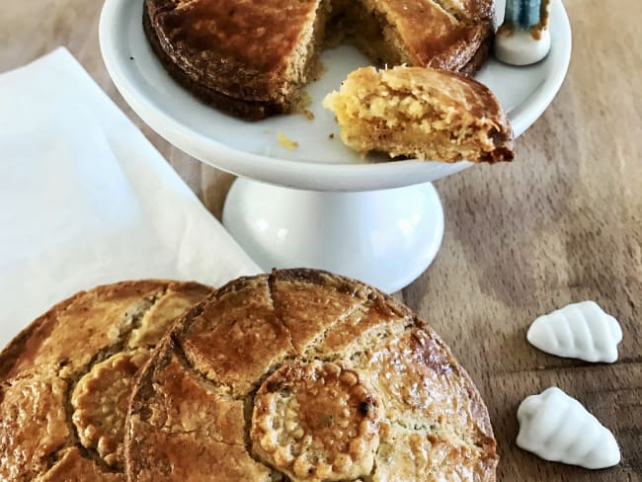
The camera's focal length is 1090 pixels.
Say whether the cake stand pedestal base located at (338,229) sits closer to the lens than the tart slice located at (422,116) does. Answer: no
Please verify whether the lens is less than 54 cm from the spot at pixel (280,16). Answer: yes
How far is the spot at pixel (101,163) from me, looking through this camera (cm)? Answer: 43.8 cm.
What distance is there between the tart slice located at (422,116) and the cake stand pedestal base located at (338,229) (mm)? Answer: I get 107 mm.
